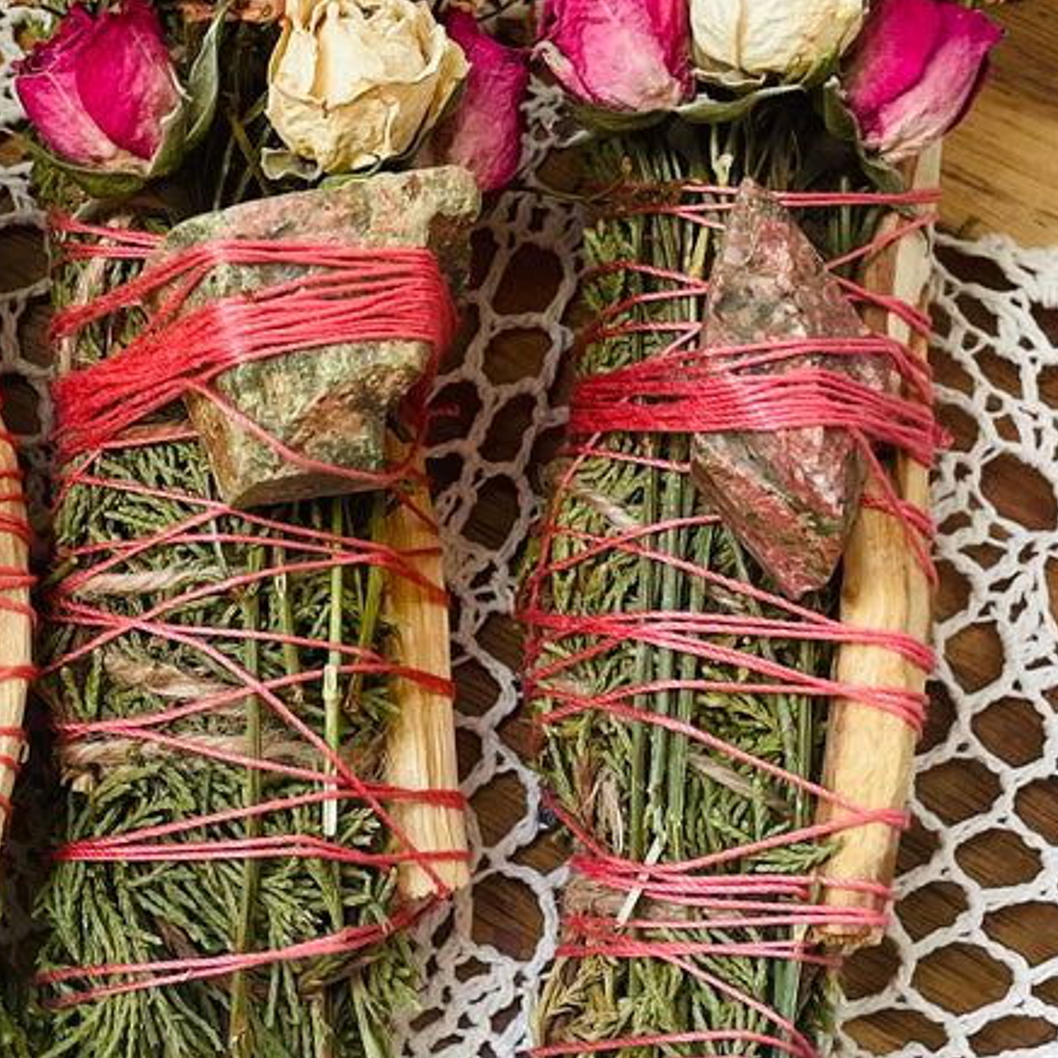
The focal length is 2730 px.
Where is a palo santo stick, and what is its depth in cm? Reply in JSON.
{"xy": [880, 664], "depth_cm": 31.9}
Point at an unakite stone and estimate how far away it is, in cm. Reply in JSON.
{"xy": [797, 456], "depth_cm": 31.2}
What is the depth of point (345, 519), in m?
0.319
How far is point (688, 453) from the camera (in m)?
0.322
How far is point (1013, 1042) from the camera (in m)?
0.330
